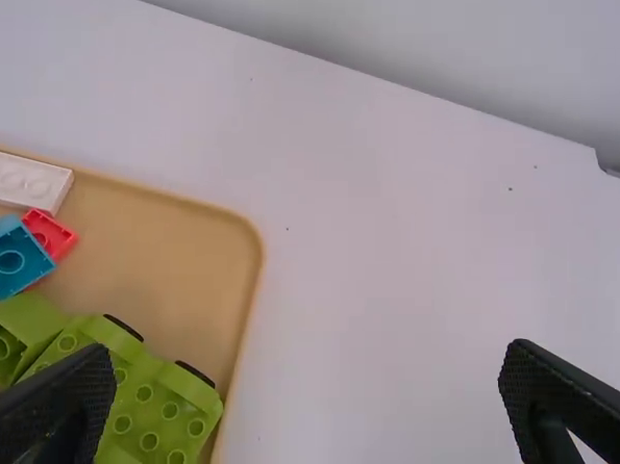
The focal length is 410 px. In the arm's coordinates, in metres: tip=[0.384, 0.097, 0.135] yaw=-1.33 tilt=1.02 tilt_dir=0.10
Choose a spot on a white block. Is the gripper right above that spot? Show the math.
White block: pixel (15, 179)
Spot straight below the gripper: (246, 425)
Gap right in the picture ≈ -0.158 m
Gap up in the picture ≈ 0.133 m
Picture right, in the arm's axes = (cos(yaw), sin(yaw)) = (cos(-1.33), sin(-1.33)) = (0.238, -0.971)
Picture up, in the arm's axes = (-sin(yaw), cos(yaw)) = (0.971, 0.238)
Move = gap right · picture right + gap up · picture up = -0.158 · (0.238, -0.971) + 0.133 · (0.971, 0.238) = (0.092, 0.185) m
Goal = tip + move = (0.384, 0.097) + (0.092, 0.185) = (0.476, 0.282) m
Length of the move = √(0.092² + 0.185²) = 0.207 m
Lined up (within 0.02 m)? 0.207 ≥ 0.02, so no
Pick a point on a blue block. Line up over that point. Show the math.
Blue block: pixel (8, 260)
Spot straight below the gripper: (246, 425)
Gap right in the picture ≈ -0.135 m
Gap up in the picture ≈ 0.072 m
Picture right, in the arm's axes = (cos(yaw), sin(yaw)) = (cos(-1.33), sin(-1.33)) = (0.238, -0.971)
Picture up, in the arm's axes = (-sin(yaw), cos(yaw)) = (0.971, 0.238)
Move = gap right · picture right + gap up · picture up = -0.135 · (0.238, -0.971) + 0.072 · (0.971, 0.238) = (0.038, 0.148) m
Goal = tip + move = (0.384, 0.097) + (0.038, 0.148) = (0.422, 0.245) m
Length of the move = √(0.038² + 0.148²) = 0.153 m
Lined up before the move (within 0.02 m)? 0.153 ≥ 0.02, so no
